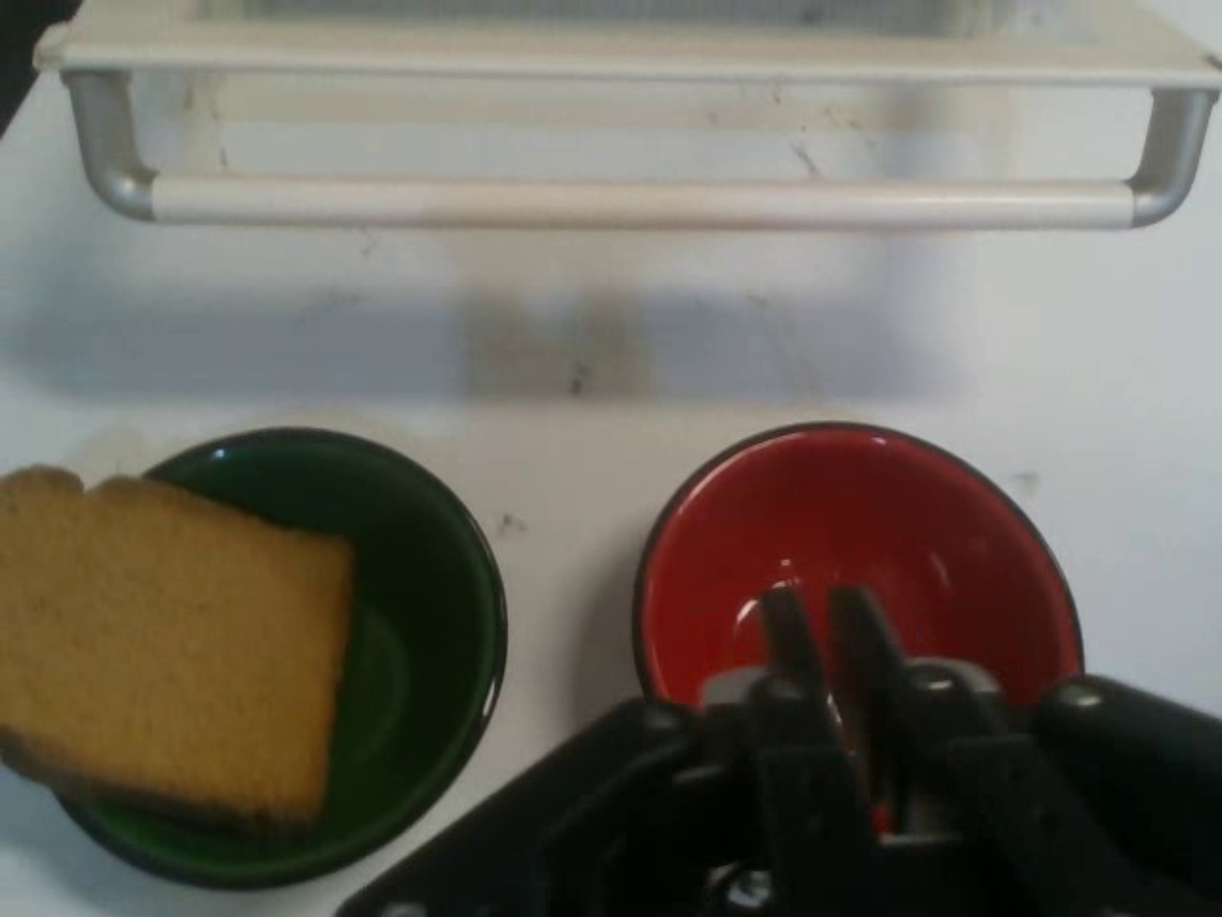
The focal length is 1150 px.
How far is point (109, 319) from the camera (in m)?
0.500
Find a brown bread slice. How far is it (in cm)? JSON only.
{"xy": [176, 625], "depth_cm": 37.2}
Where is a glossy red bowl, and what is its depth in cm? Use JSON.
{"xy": [816, 507], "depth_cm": 44.9}
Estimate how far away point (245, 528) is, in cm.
40.6
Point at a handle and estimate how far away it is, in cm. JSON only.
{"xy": [142, 191], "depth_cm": 37.8}
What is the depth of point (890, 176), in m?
0.554
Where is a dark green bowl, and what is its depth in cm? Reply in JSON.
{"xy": [426, 644], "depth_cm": 42.3}
